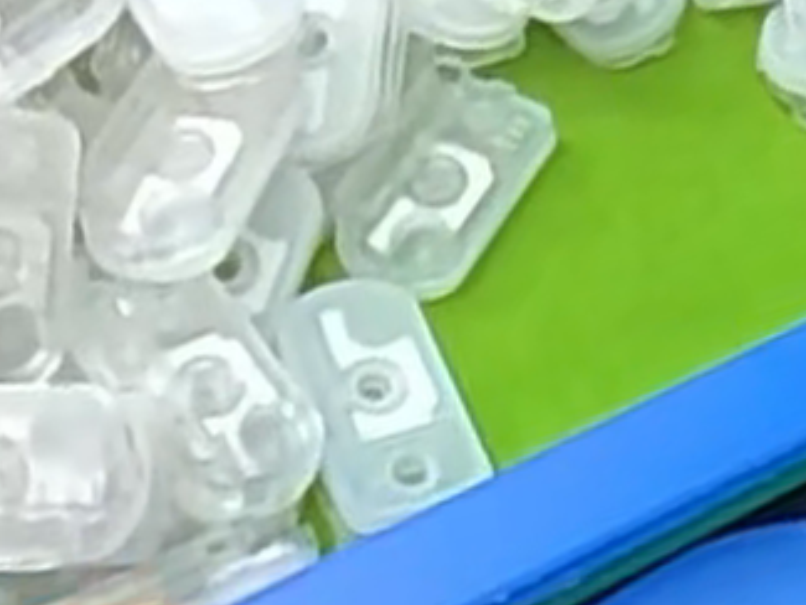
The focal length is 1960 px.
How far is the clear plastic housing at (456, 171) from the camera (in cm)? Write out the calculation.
Edges: (498, 79), (359, 277)
True size ≈ 3.6 cm
Size in the image = √((498 - 359)² + (277 - 79)²) = 242 px
Distance from the camera = focal length · true size / size in the image = 1960 · 3.6 / 242 = 29.2 cm
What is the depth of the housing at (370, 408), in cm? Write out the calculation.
Edges: (325, 284), (422, 512)
True size ≈ 3.4 cm
Size in the image = √((422 - 325)² + (512 - 284)²) = 248 px
Distance from the camera = focal length · true size / size in the image = 1960 · 3.4 / 248 = 26.9 cm
